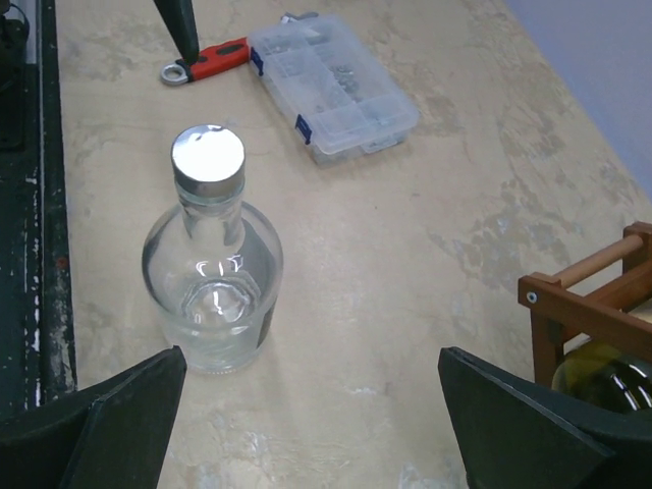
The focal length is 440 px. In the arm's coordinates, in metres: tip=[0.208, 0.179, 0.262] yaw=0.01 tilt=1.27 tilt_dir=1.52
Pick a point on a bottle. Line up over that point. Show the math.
Bottle: pixel (213, 255)
Going straight down, the gripper lands at: (257, 447)
Offset right in the picture ≈ -0.041 m
Offset up in the picture ≈ 0.083 m
Picture right, in the arm's axes = (cos(yaw), sin(yaw)) = (cos(0.01), sin(0.01)) = (1.000, 0.010)
Picture up, in the arm's axes = (-sin(yaw), cos(yaw)) = (-0.010, 1.000)
Move = offset right × picture right + offset up × picture up = -0.041 × (1.000, 0.010) + 0.083 × (-0.010, 1.000) = (-0.042, 0.083) m
Target = tip + move = (0.208, 0.179) + (-0.042, 0.083) = (0.166, 0.262) m
Distance to move = √((-0.042)² + 0.083²) = 0.093 m
Already lined up (within 0.02 m)? 0.093 ≥ 0.02, so no
